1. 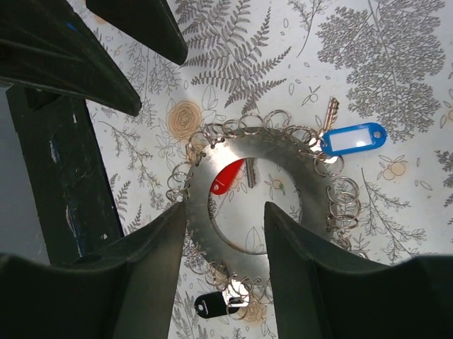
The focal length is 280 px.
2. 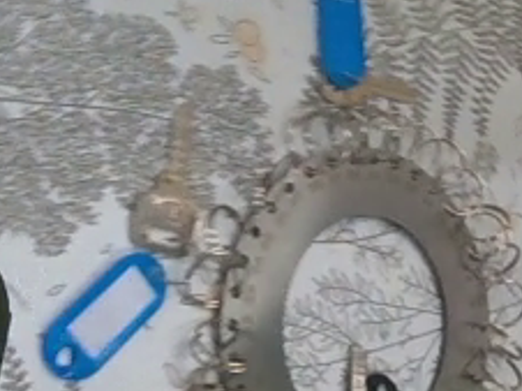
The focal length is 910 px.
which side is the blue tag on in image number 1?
Right

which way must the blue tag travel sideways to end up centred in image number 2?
Right

